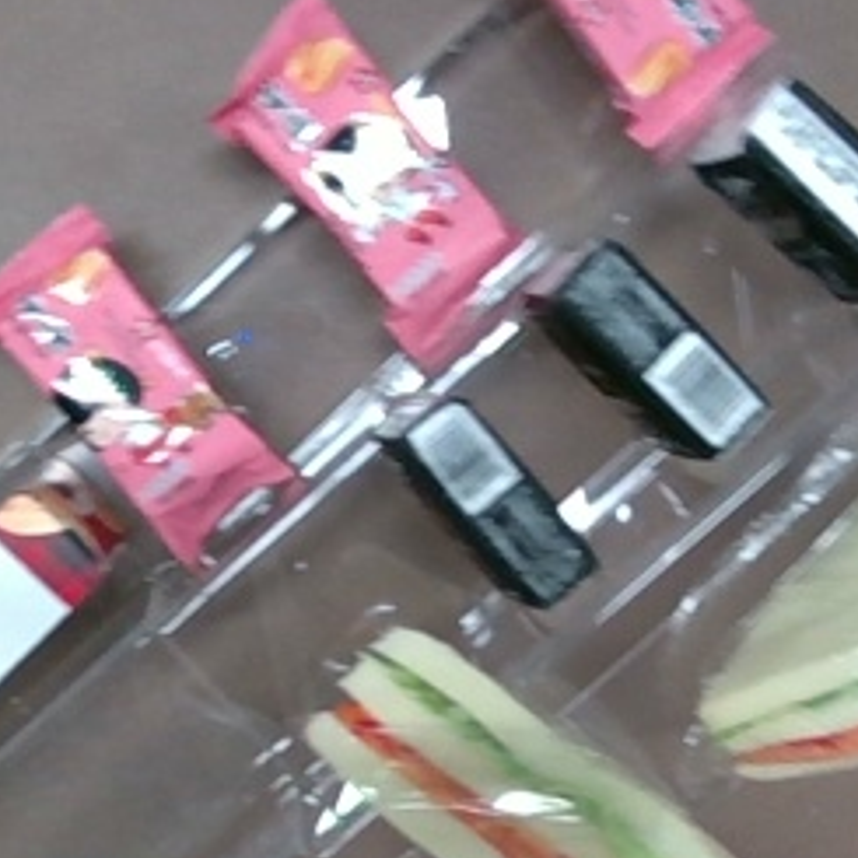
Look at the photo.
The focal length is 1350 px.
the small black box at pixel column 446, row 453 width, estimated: 2.8 cm
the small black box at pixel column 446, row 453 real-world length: 7.2 cm
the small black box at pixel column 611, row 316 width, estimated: 3.2 cm
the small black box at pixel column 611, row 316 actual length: 7.3 cm
